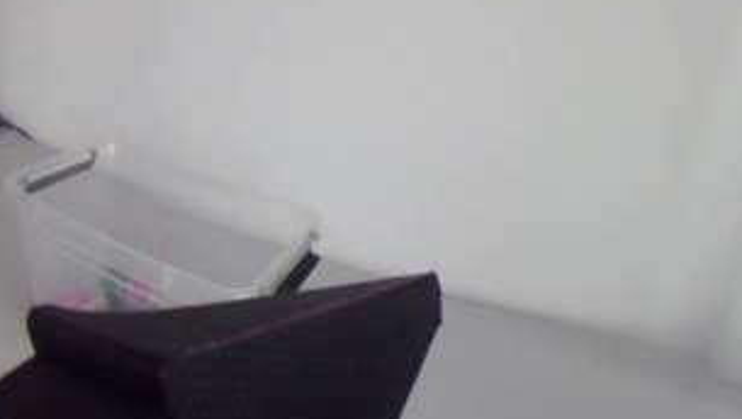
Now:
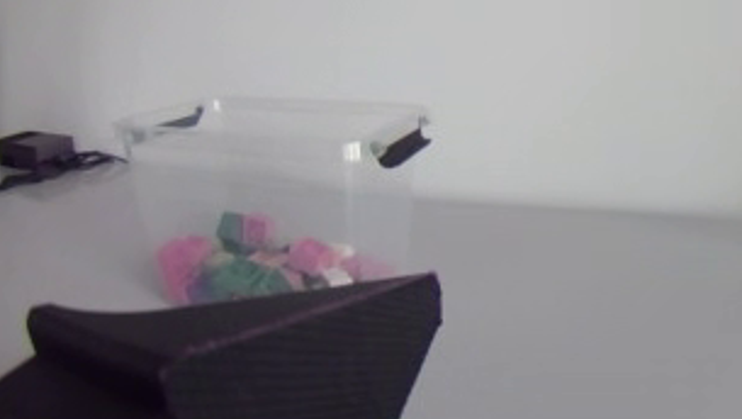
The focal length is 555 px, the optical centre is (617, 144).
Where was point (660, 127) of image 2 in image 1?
[554, 232]
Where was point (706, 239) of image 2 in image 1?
[580, 356]
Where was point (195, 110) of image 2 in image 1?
[90, 154]
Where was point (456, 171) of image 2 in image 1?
[343, 233]
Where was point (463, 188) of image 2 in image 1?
[348, 251]
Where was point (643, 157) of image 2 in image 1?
[531, 256]
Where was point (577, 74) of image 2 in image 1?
[481, 164]
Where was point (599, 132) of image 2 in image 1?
[492, 225]
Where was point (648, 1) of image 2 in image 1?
[568, 105]
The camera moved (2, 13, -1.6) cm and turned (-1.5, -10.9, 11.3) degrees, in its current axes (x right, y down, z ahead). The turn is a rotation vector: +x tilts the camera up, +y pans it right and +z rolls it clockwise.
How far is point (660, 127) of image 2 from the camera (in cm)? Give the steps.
Match in image 1: (554, 232)
Lens distortion: small
Corrected for the turn = (554, 232) rotated by (1.5, 10.9, -11.3) degrees = (676, 217)
Disparity in y = 217 - 127 = 90 px
Pixels from centre = 217 - 144 = 73 px
Depth = (focal length * move down - pixels from centre * move ahead) / disparity = (555 * 13 - 73 * (-1.6)) / 90 = (7215 - (-116.8)) / 90 = 7331.8 / 90 = 81.5 cm
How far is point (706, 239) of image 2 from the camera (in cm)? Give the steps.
Match in image 1: (580, 356)
Lens distortion: too large to triangulate
Depth: about 71.9 cm
